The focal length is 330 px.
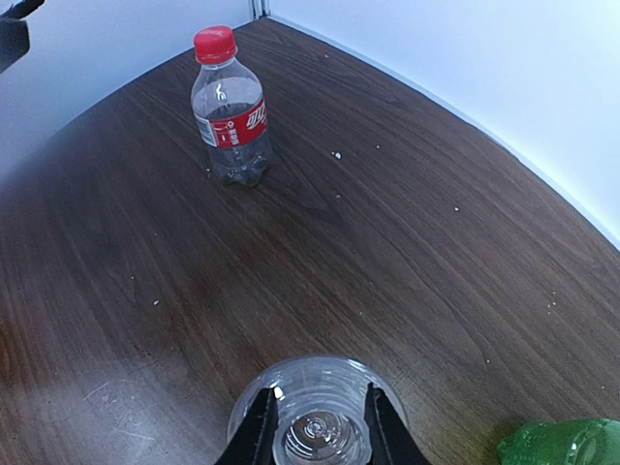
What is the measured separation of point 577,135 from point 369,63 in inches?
12.79

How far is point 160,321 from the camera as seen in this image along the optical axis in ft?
0.849

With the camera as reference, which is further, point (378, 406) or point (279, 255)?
point (279, 255)

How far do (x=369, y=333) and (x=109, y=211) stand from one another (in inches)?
11.67

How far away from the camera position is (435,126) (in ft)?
1.241

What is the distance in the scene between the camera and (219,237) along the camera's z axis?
0.984ft

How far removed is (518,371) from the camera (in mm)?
233

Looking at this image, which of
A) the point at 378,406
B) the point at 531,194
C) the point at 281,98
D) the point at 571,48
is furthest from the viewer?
the point at 281,98

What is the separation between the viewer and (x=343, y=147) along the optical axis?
357 mm

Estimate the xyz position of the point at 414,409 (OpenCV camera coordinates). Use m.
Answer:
(0.078, 0.140, 0.224)

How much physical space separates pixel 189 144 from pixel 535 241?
40.5 cm

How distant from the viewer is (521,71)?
0.302m

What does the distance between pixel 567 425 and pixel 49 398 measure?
0.424 meters

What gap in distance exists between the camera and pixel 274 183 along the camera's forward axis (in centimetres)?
33.1

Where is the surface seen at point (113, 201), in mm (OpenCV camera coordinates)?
(-226, -33, 323)

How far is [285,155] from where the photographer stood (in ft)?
1.150

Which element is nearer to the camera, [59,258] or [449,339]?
[449,339]

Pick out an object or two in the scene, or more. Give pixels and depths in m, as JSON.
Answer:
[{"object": "red label", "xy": [232, 126], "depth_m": 0.251}]
